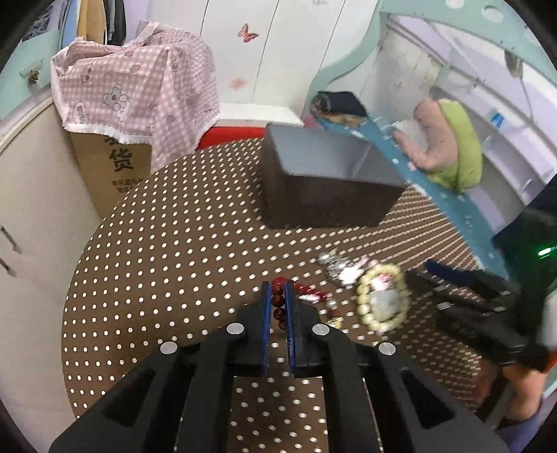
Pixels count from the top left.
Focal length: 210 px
1. What depth does the camera see point (207,298) at?
Approx. 0.157 m
2. the depth at point (225,151)?
Approx. 0.281 m
3. Identify the one closer to the camera: point (363,146) or point (225,345).
Point (225,345)
